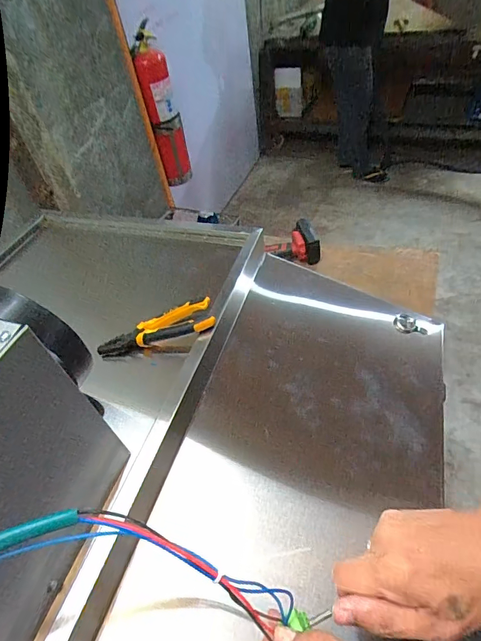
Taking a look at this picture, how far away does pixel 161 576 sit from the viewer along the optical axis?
391 millimetres

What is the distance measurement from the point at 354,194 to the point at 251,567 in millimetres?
2220

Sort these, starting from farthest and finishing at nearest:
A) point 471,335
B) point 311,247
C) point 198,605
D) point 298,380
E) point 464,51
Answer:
point 464,51, point 471,335, point 311,247, point 298,380, point 198,605

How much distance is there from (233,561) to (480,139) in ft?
8.94

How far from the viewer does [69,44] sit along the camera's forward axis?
1.06 metres

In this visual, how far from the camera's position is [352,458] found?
505 millimetres

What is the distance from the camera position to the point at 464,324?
1.64m

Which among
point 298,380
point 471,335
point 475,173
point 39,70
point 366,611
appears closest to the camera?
point 366,611

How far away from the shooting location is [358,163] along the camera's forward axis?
2.45 meters

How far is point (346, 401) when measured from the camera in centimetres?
54.0

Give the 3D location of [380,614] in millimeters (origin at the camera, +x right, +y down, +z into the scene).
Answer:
(95, 198, 261)

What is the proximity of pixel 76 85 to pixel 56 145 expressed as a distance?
178 mm

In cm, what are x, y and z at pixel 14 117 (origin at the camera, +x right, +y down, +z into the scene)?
(-61.6, -55.5, 105.6)

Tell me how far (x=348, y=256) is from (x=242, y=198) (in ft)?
5.62

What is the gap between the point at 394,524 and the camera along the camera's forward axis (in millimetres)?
282

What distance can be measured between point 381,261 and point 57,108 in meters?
0.98

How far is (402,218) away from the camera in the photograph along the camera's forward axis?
216.2 centimetres

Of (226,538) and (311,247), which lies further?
(311,247)

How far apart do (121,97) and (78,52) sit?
0.18 metres

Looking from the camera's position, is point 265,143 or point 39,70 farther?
point 265,143

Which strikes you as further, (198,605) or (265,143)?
(265,143)

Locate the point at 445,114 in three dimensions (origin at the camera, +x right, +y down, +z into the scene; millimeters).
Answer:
(1234, -1240, 2329)

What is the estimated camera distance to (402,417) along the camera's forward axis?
54.1 centimetres
